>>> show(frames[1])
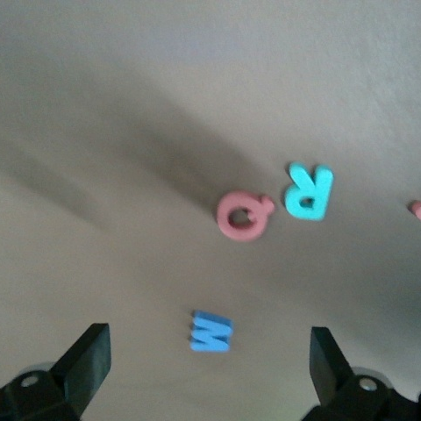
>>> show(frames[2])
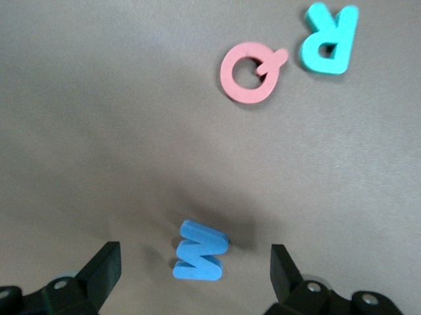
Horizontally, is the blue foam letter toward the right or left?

Right.

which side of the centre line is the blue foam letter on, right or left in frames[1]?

Right.

